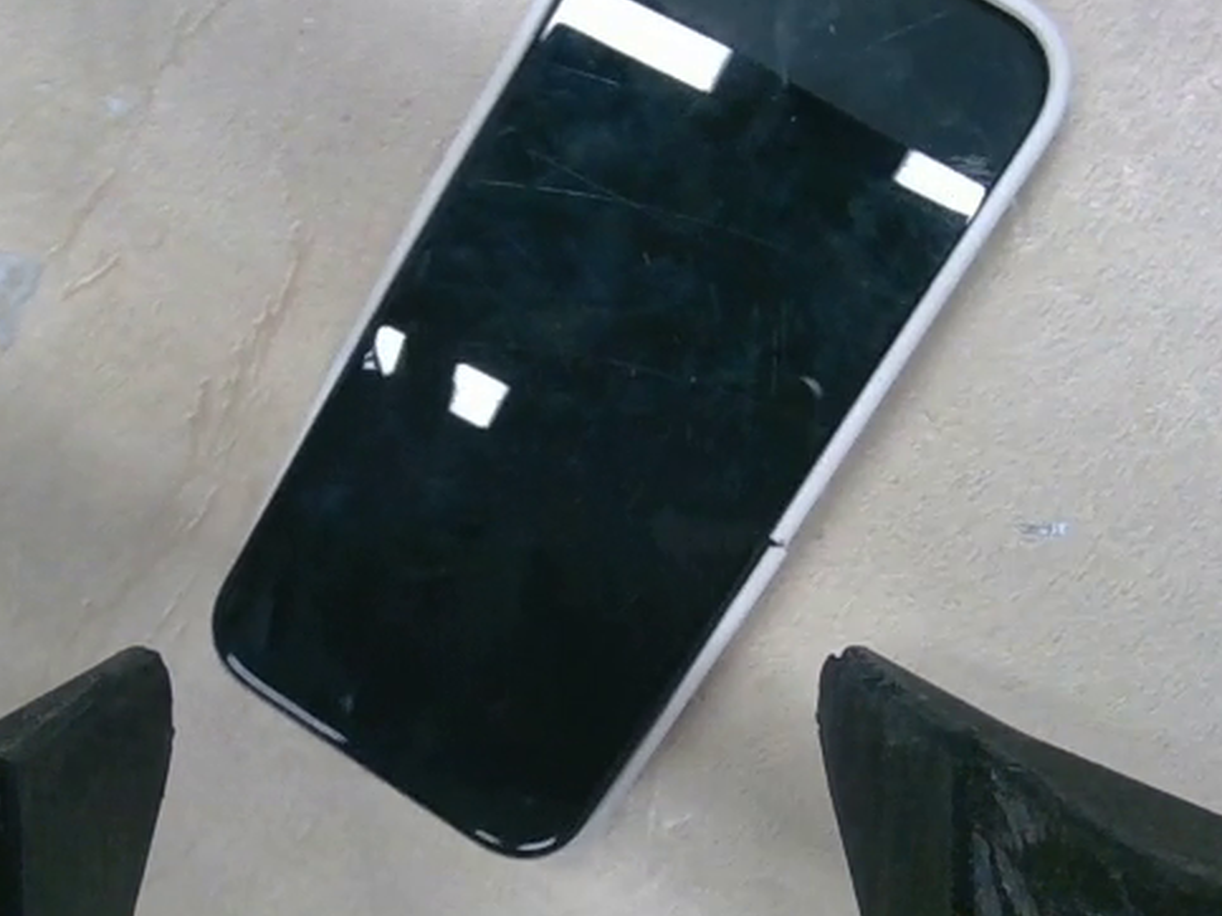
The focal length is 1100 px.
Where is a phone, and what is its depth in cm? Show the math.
Pixel: (757, 135)
Edge pixels: (420, 210), (832, 472)
Span in pixels = sqrt((832 - 420)^2 + (472 - 210)^2) = 488 px
True span ≈ 7.4 cm
Distance from the camera = focal length * true span / span in pixels = 1100 * 7.4 / 488 = 16.7 cm
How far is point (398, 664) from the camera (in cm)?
17.8
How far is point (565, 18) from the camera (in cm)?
16.3
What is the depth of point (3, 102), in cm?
19.8
